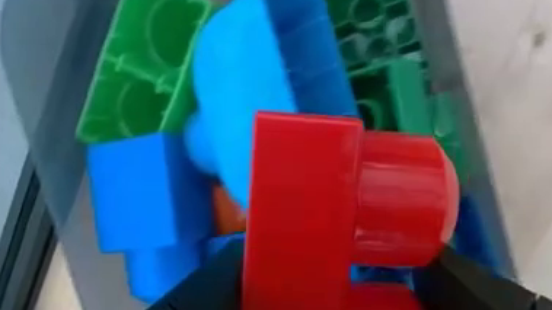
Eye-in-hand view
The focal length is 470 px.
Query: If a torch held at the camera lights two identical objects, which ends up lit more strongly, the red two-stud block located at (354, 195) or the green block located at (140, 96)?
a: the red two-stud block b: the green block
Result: a: the red two-stud block
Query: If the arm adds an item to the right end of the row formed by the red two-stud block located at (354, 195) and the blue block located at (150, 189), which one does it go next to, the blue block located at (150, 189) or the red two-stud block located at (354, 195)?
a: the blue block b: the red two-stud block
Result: b: the red two-stud block
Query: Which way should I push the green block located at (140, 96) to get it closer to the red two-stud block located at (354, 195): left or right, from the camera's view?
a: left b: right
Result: b: right
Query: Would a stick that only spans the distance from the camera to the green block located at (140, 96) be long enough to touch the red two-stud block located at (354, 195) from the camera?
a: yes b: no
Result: a: yes
